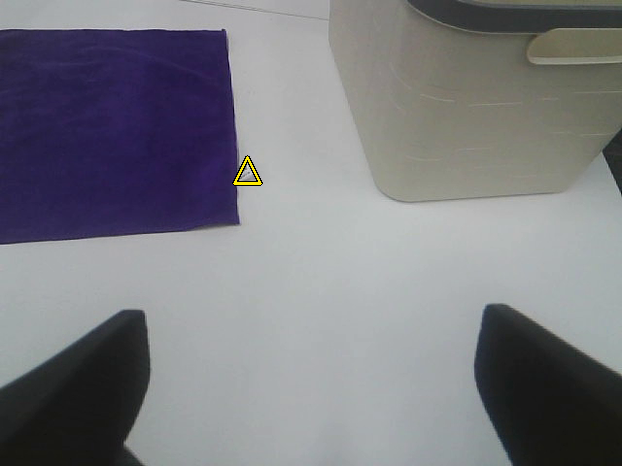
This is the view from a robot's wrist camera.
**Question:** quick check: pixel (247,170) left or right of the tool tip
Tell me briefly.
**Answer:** Left, judging by the image.

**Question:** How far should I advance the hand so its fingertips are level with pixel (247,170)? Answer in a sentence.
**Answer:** That'd be 359 millimeters.

